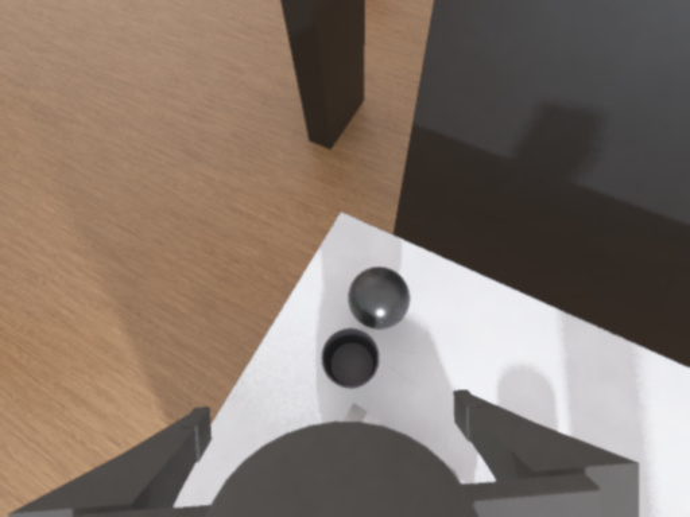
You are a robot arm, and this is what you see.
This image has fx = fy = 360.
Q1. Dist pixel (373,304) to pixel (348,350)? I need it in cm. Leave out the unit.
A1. 7.0

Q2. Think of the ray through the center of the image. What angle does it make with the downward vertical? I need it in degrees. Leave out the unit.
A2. 23

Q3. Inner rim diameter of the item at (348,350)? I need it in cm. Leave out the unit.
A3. 5.0

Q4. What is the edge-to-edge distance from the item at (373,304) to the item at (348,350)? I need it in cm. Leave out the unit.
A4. 1.3

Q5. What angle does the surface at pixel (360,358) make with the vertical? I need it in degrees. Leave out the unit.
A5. 90

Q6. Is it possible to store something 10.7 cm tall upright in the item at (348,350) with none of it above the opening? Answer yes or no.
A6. No.

